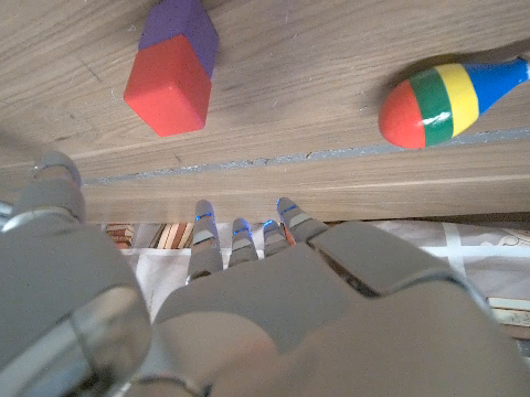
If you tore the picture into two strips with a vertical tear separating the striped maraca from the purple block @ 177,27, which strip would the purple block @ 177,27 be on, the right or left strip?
left
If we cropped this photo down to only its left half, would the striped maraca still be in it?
no
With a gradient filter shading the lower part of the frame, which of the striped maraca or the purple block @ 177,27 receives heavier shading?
the striped maraca
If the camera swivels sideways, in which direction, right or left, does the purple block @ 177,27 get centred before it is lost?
left
